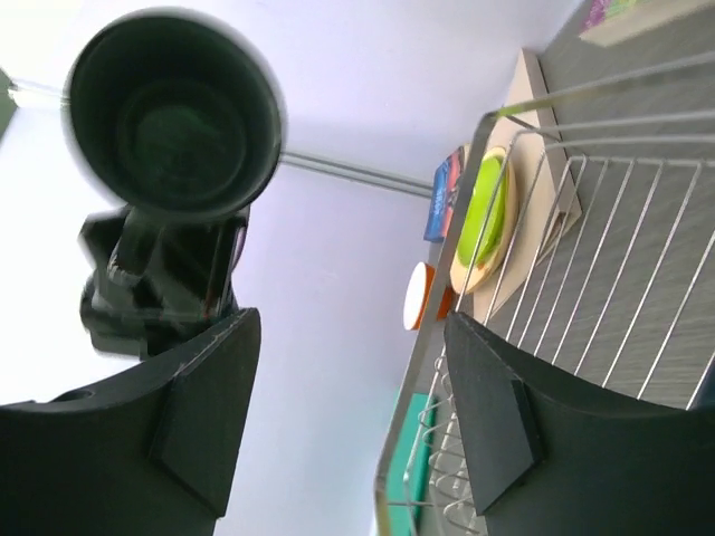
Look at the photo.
Q: Please report the distance between the fingertips and the dish rack at pixel (607, 306).
A: It measures 25.9 cm.
